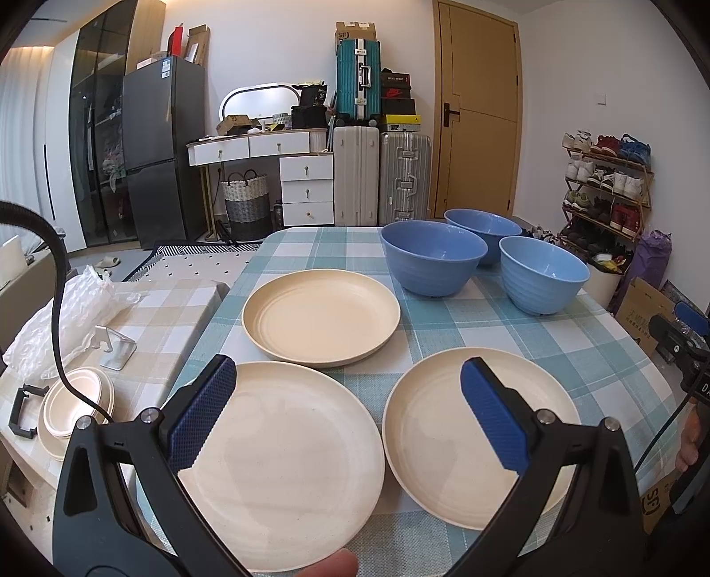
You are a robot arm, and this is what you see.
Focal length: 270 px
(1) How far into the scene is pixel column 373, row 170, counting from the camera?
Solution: about 5.8 feet
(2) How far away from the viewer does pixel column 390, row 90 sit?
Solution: about 5.4 feet
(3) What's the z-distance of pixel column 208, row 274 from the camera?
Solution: about 5.0 feet
